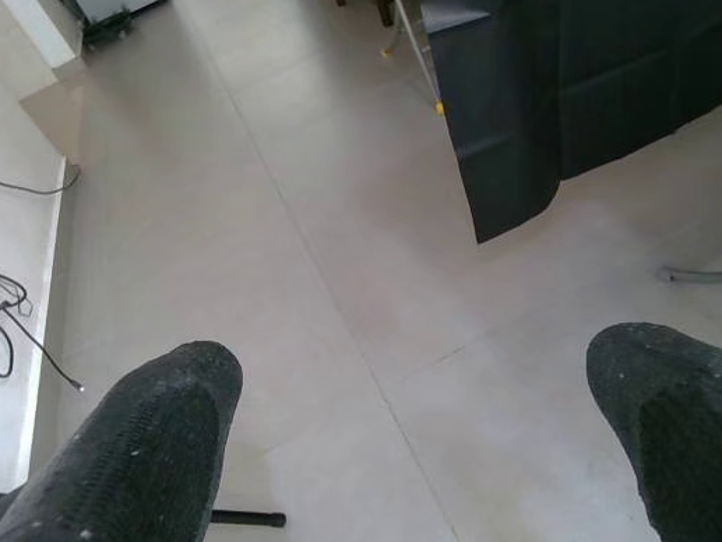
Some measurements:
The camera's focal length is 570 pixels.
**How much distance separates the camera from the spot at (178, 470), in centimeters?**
7.2 centimeters

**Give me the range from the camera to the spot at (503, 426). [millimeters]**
875 millimeters

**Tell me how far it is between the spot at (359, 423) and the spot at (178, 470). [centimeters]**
92.1 centimeters

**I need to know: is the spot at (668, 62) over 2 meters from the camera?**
no

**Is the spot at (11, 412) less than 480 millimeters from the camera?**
no

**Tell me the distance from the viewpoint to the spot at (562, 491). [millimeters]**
793 millimeters

